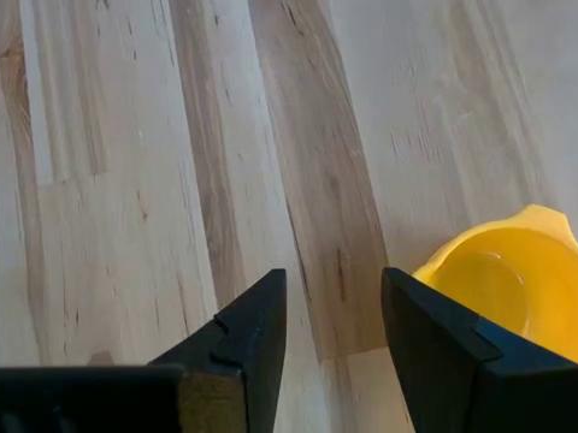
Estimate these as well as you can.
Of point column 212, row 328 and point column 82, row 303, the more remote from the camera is point column 82, row 303.
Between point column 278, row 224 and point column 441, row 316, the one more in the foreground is point column 441, row 316.
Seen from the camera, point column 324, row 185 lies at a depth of 0.200 metres.
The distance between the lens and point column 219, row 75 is 0.214 metres.
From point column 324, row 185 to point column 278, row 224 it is 0.031 metres.
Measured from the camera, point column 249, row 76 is 0.212 metres away.
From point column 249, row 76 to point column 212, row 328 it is 0.172 metres.
